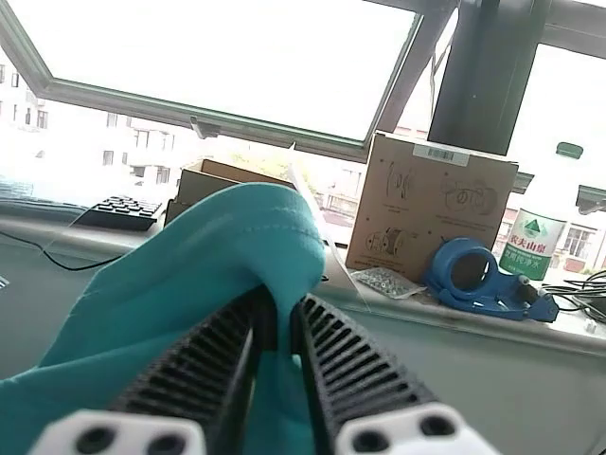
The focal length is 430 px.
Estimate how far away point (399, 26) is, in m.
0.63
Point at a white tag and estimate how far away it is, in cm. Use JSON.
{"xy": [457, 158], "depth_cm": 54.2}
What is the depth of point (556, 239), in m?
0.59
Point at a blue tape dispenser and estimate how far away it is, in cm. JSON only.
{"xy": [504, 296], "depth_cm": 58.6}
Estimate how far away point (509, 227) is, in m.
0.63
